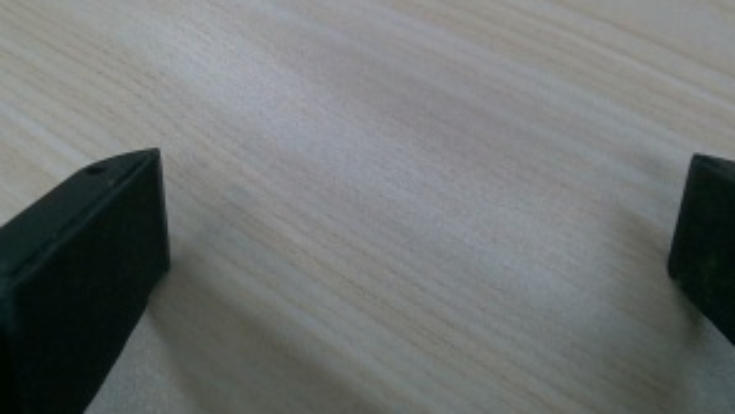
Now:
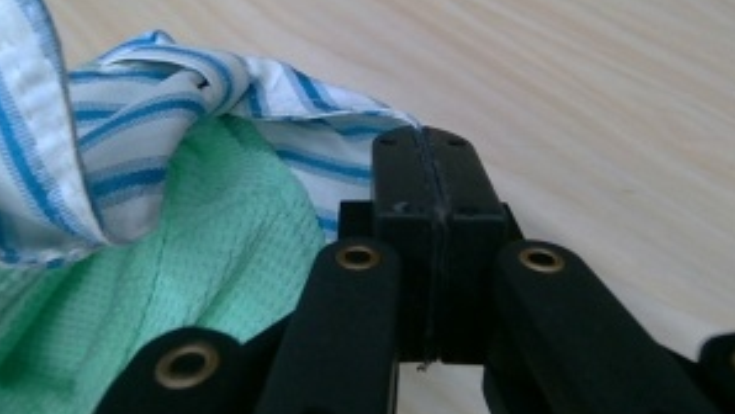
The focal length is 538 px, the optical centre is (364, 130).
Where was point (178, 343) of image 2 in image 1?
on the gripper
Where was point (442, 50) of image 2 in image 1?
out of view
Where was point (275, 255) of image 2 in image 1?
out of view
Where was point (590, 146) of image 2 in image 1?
out of view
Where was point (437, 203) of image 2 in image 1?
on the gripper
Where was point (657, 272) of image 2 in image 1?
out of view
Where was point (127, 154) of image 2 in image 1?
out of view
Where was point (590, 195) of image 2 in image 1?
out of view
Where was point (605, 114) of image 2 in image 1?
out of view
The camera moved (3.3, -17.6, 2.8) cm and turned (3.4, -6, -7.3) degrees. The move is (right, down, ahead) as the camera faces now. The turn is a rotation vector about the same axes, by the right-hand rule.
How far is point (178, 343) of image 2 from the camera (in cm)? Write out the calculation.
Same point in image 1: it moves with the camera, so can't triangulate
Depth ≈ 5.8 cm
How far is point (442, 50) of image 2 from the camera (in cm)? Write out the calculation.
Same point in image 1: out of view, so can't triangulate
Depth ≈ 20.7 cm
